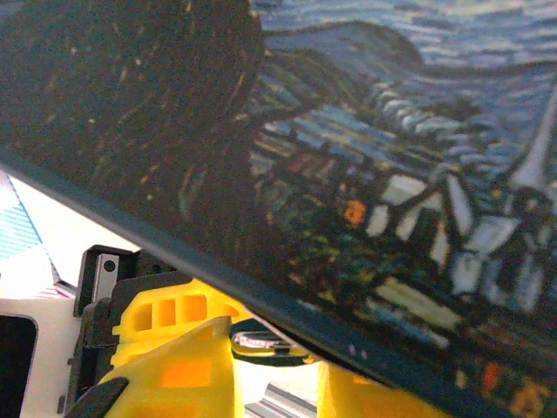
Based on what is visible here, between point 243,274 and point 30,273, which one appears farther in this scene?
point 30,273

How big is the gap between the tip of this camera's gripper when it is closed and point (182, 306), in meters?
0.054

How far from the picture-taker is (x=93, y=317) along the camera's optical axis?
0.147m

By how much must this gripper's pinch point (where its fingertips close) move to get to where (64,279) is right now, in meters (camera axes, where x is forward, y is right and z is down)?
(0.543, -0.395, 0.096)

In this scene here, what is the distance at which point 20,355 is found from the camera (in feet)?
0.424

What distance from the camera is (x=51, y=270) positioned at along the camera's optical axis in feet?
2.242

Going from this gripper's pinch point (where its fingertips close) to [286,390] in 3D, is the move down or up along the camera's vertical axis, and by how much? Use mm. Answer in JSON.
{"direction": "down", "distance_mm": 147}

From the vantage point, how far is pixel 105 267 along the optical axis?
0.175 metres

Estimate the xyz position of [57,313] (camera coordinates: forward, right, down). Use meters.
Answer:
(0.149, -0.096, 0.046)

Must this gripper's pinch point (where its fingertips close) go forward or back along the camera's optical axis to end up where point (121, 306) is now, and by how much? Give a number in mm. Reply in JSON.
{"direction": "forward", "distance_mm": 51}

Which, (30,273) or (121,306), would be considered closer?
(121,306)

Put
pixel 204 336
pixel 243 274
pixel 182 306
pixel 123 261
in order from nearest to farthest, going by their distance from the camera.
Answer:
pixel 243 274 → pixel 204 336 → pixel 182 306 → pixel 123 261

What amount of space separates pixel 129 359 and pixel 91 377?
0.028 m

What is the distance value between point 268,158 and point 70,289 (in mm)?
745

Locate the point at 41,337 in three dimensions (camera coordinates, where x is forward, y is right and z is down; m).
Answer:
(0.139, -0.096, 0.052)

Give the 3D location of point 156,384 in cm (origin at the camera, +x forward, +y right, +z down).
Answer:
(6.3, -2.2, 3.2)

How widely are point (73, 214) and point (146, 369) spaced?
477 mm

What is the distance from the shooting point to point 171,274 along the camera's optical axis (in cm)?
14.0

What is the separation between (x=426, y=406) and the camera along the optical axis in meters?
0.056

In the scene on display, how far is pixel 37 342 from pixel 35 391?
2.0 centimetres

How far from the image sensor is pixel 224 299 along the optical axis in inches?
5.03

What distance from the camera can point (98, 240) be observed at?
1.505ft

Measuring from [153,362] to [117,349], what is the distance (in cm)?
8.3

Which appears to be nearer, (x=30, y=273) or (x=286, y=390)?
(x=286, y=390)

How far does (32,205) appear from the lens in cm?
55.5

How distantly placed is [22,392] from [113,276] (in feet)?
0.194

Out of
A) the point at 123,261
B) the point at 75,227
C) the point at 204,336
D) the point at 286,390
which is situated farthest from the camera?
the point at 75,227
